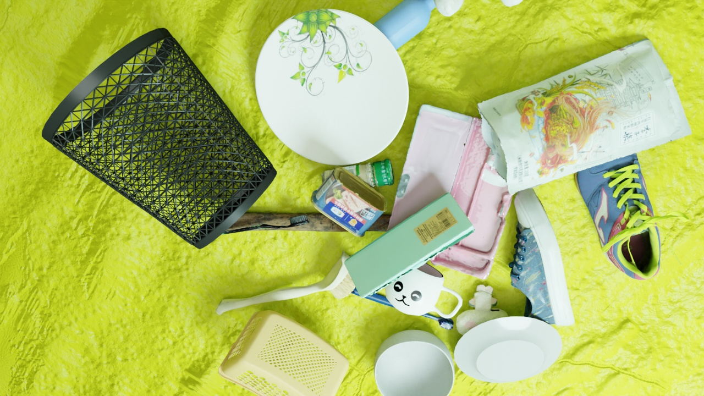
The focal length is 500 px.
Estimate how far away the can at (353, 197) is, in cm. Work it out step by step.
Edges: (323, 182), (375, 221)
Actual span across the line of sight ≈ 9.8 cm
Span in the image = √((375 − 323)² + (221 − 182)²) = 65 px
Distance from the camera = focal length × actual span ÷ span in the image = 500 × 9.8 ÷ 65 = 75.4 cm
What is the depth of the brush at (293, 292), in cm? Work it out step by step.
Edges: (215, 310), (348, 257)
Actual span across the line of sight ≈ 23.8 cm
Span in the image = √((348 − 215)² + (310 − 257)²) = 143 px
Distance from the camera = focal length × actual span ÷ span in the image = 500 × 23.8 ÷ 143 = 83.2 cm
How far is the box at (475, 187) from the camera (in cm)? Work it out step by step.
Edges: (477, 118), (435, 264)
Actual span across the line of sight ≈ 22.9 cm
Span in the image = √((477 − 435)² + (264 − 118)²) = 152 px
Distance from the camera = focal length × actual span ÷ span in the image = 500 × 22.9 ÷ 152 = 75.3 cm
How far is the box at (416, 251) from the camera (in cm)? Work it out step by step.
Edges: (352, 282), (462, 211)
Actual span across the line of sight ≈ 18.5 cm
Span in the image = √((462 − 352)² + (282 − 211)²) = 131 px
Distance from the camera = focal length × actual span ÷ span in the image = 500 × 18.5 ÷ 131 = 70.6 cm
